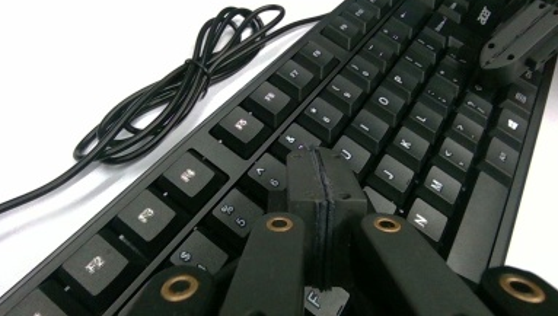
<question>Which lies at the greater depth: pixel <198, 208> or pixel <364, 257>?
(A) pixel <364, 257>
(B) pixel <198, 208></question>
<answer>(B) pixel <198, 208></answer>
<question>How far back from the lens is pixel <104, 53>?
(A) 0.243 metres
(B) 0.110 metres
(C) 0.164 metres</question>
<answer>(C) 0.164 metres</answer>
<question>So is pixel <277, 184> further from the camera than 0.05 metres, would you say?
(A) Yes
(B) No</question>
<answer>(A) Yes</answer>
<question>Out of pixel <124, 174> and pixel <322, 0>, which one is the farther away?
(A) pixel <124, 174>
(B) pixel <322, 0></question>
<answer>(B) pixel <322, 0></answer>
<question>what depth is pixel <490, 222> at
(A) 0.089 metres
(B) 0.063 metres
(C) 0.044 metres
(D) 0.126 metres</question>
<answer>(D) 0.126 metres</answer>
